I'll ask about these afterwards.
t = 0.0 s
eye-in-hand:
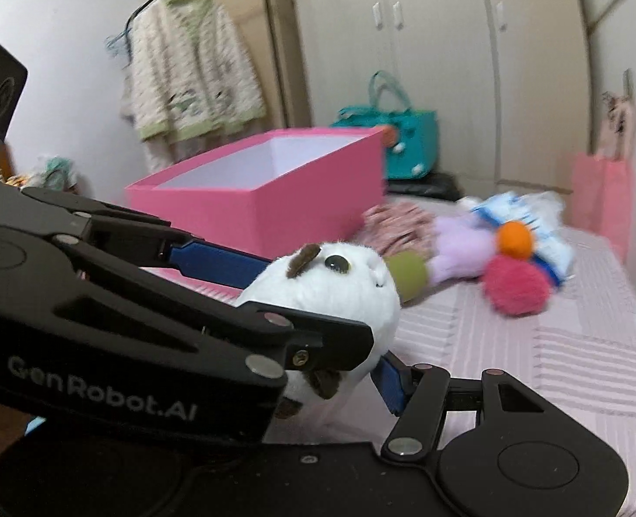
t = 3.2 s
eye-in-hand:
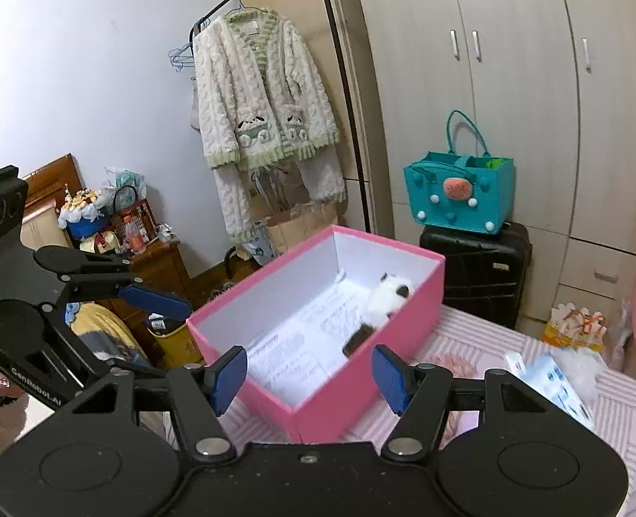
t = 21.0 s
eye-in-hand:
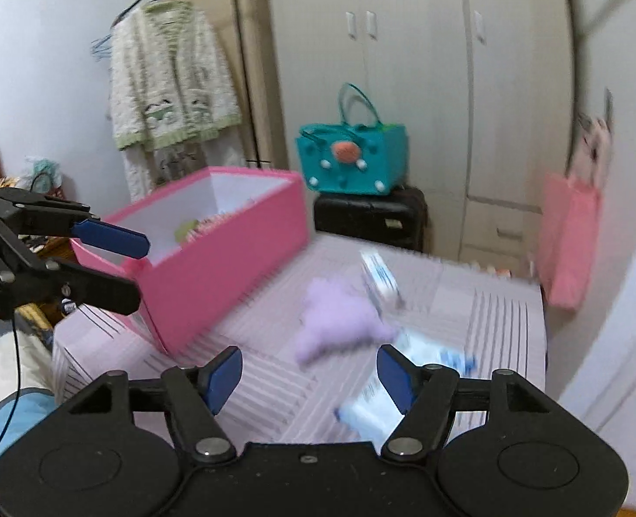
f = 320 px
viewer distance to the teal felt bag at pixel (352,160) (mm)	933
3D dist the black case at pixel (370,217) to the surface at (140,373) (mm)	812
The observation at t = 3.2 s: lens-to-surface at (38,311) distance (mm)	140
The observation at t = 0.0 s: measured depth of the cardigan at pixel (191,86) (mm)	1031
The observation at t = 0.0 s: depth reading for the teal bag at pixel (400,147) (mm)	902
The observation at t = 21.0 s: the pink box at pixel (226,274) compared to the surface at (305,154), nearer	pink box at pixel (226,274)
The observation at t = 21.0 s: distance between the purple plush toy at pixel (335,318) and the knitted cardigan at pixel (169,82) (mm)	1176
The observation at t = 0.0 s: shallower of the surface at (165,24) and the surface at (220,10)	surface at (165,24)
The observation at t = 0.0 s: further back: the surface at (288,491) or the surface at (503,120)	surface at (503,120)
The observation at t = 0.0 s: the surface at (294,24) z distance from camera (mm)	1096
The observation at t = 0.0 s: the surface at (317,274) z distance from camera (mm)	119
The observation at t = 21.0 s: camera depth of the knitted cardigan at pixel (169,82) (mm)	1022
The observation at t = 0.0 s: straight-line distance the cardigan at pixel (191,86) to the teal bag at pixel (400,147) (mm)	787
